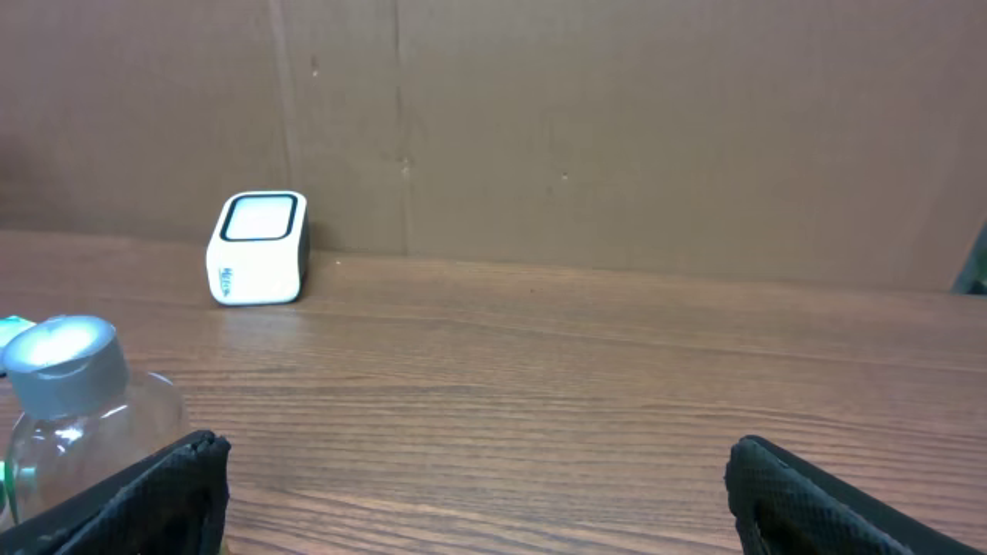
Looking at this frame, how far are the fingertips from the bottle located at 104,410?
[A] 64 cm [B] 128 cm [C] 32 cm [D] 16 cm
D
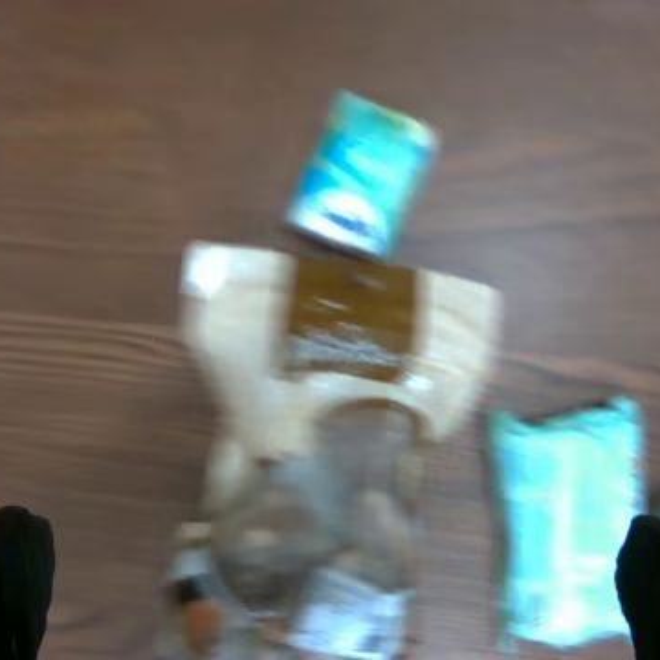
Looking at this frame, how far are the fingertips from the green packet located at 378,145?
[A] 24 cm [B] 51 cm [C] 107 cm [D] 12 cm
A
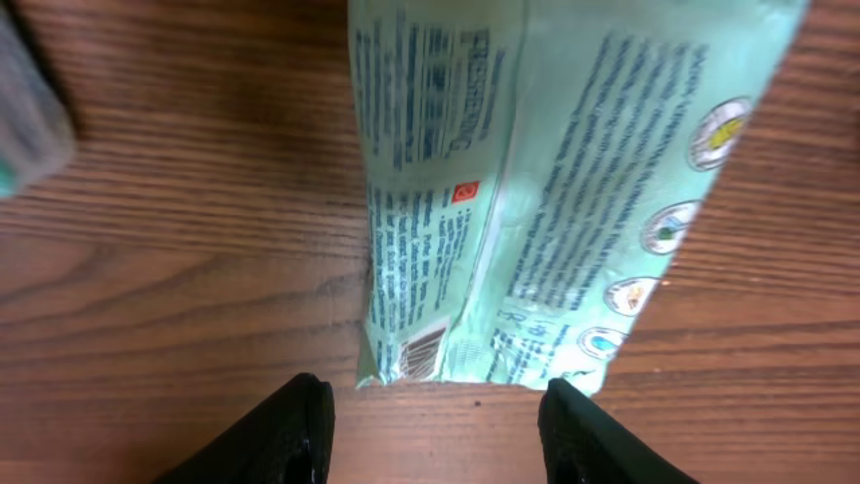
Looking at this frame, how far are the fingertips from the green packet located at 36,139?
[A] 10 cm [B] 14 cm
A
